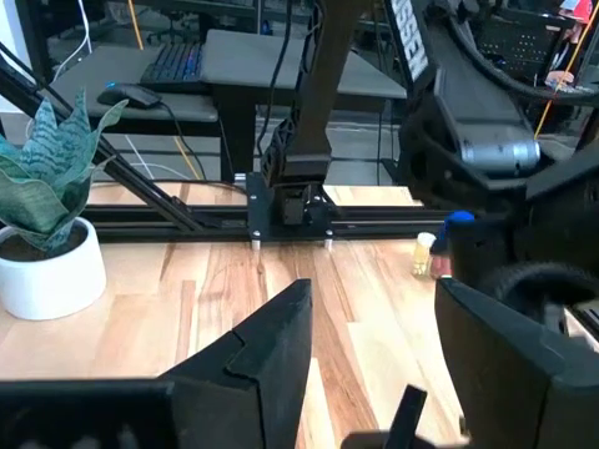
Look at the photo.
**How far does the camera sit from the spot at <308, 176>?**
21.8 in.

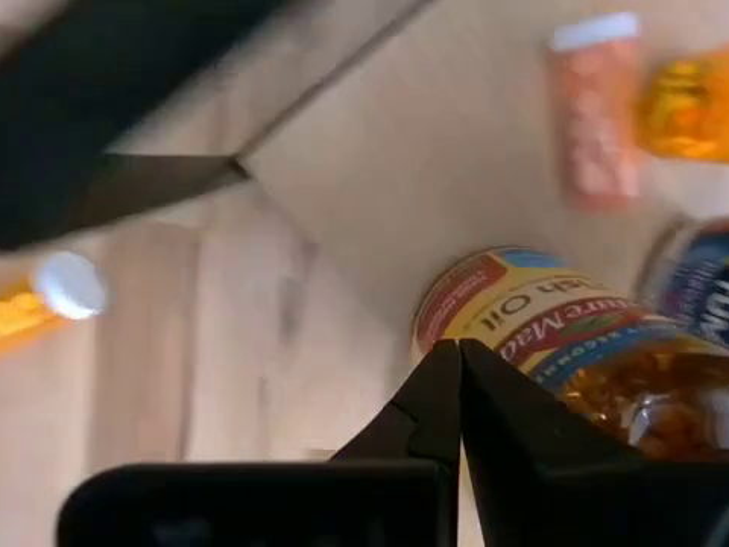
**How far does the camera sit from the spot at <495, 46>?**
6.6 in.

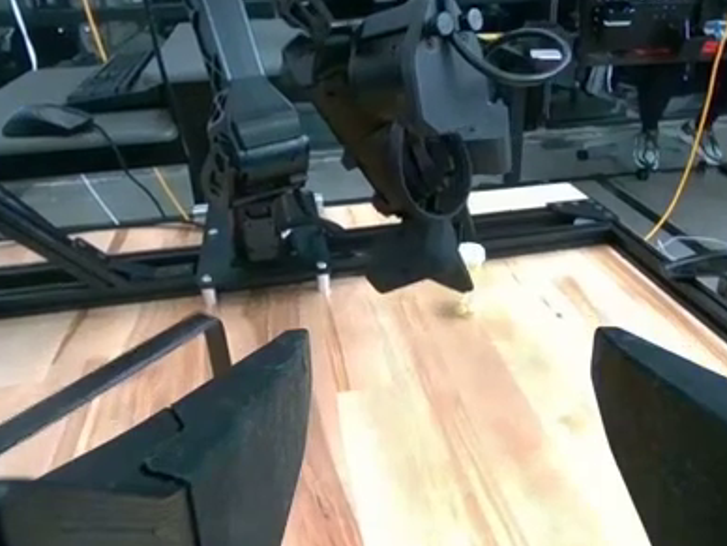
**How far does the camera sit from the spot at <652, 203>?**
105.4 in.

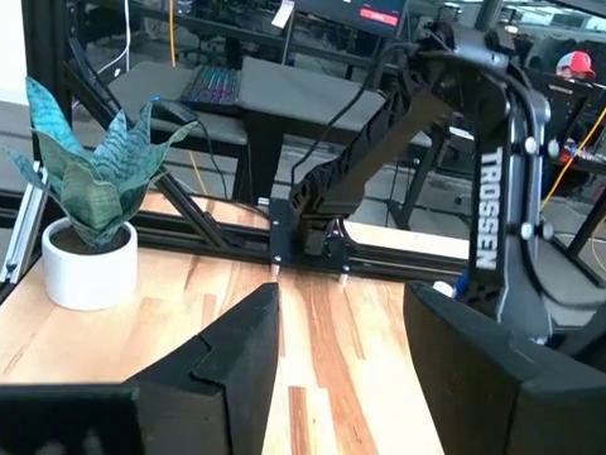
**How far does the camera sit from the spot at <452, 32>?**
14.1 in.

